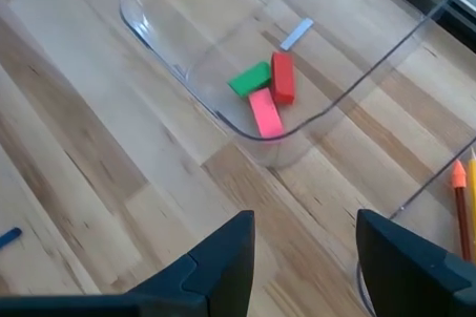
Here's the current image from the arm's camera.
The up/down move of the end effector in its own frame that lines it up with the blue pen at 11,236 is 110 mm down.
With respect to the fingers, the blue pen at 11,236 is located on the left.
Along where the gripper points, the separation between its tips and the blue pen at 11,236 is 165 mm.
